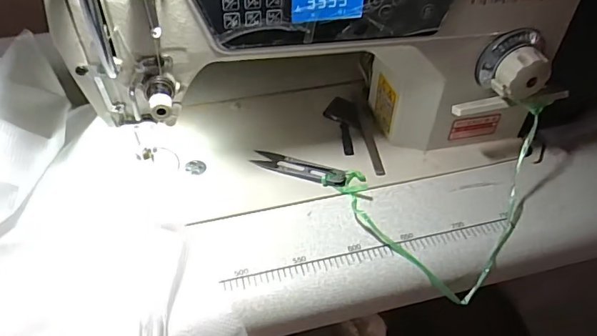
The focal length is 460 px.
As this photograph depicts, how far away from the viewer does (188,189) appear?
0.447 m

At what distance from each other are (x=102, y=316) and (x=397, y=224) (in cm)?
25.2

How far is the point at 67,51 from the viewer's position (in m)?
0.331

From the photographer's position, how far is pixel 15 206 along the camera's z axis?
0.369 meters

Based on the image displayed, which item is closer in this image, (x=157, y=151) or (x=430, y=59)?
(x=430, y=59)

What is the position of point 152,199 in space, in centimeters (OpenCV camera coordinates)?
(-13.5, 2.9, 42.9)

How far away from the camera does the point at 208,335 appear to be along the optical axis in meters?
0.355

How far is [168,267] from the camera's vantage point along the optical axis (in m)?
0.367

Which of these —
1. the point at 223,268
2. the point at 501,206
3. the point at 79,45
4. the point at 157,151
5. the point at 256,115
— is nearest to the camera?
the point at 79,45

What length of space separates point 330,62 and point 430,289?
0.325 m

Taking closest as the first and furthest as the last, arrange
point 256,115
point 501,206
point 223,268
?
1. point 223,268
2. point 501,206
3. point 256,115

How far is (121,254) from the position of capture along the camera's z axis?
366 millimetres

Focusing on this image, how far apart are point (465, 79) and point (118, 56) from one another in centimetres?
30.0

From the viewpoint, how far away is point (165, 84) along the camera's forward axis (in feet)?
1.182

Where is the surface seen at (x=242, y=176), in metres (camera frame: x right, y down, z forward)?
(-0.056, 0.009, 0.462)

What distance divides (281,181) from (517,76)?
0.231m

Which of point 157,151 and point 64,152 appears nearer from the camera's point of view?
point 64,152

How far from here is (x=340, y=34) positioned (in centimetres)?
36.7

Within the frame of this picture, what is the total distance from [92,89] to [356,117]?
0.270 metres

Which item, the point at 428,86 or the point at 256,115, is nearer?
the point at 428,86

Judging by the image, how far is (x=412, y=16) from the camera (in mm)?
370

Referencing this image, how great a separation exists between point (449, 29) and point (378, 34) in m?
0.065

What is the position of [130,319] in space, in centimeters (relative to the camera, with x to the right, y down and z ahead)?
(-12.2, 10.9, 33.5)
